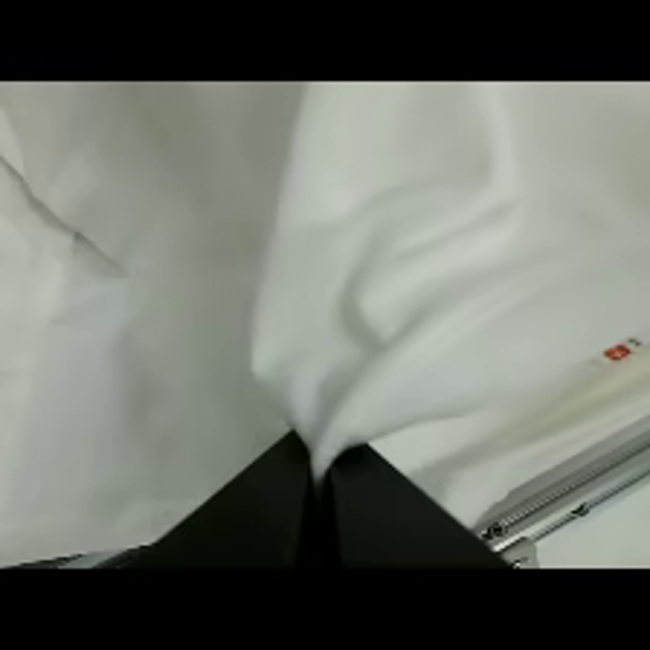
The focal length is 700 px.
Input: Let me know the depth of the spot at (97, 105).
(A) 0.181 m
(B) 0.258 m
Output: B
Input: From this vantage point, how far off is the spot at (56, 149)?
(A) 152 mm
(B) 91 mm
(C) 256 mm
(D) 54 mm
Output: C
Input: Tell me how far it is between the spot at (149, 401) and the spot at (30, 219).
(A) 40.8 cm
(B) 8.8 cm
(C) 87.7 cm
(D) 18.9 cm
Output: B
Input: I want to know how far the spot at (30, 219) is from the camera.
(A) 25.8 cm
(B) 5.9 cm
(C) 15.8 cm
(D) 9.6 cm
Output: A
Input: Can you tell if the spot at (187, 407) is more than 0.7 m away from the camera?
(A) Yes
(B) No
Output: B
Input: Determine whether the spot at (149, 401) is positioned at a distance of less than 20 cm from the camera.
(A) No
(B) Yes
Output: A
